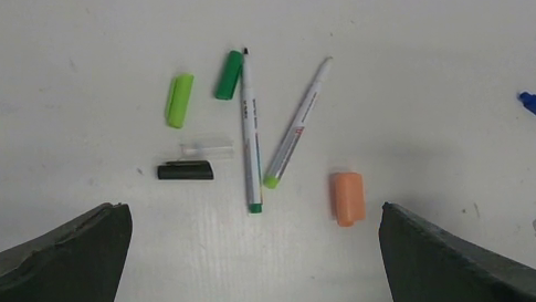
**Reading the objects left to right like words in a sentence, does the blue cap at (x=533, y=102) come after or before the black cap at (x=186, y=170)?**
After

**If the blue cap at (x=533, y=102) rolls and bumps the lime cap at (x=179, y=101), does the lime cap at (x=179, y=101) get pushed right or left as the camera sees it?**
Left

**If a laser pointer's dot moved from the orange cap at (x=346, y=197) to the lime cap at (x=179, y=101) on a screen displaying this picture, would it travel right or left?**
Left

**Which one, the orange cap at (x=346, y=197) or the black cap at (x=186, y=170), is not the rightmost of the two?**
The black cap

